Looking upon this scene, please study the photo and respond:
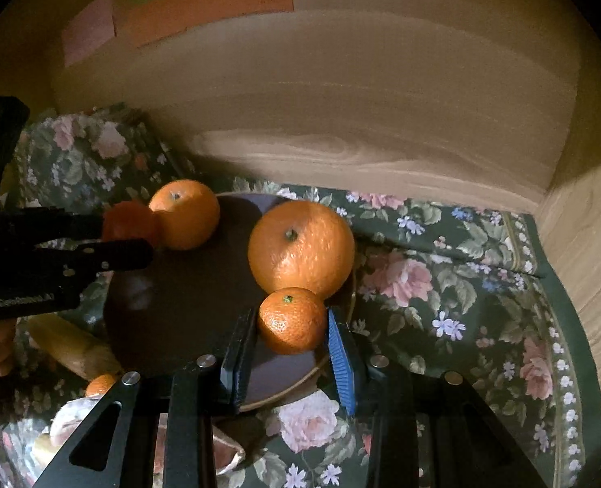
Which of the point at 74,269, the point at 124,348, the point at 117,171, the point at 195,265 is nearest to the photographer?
the point at 74,269

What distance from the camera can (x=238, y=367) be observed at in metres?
0.07

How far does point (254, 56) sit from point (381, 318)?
0.26m

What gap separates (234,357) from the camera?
0.07 meters

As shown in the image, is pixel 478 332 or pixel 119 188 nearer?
pixel 478 332

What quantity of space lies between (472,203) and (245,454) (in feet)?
1.04

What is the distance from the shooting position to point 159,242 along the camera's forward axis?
17.2cm

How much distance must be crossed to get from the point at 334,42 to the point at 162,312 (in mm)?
273

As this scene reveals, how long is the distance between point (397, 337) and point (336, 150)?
0.640ft

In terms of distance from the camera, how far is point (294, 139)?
257 millimetres

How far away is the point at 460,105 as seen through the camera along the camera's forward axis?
0.592 feet

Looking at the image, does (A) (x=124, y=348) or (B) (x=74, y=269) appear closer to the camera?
(B) (x=74, y=269)

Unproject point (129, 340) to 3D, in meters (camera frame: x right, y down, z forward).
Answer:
(-0.121, 0.068, 0.138)

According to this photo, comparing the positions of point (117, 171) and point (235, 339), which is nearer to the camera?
point (235, 339)

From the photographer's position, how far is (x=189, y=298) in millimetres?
173

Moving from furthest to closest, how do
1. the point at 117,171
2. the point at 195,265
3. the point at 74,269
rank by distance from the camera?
the point at 117,171 > the point at 195,265 > the point at 74,269

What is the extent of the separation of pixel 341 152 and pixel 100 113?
1.068 feet

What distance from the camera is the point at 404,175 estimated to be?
253 mm

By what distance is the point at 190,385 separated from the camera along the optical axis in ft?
0.19

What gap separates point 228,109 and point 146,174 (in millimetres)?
119

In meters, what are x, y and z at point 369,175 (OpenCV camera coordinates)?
(0.076, -0.076, 0.264)

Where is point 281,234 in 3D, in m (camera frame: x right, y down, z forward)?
(-0.011, -0.005, 0.142)

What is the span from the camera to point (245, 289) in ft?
0.58
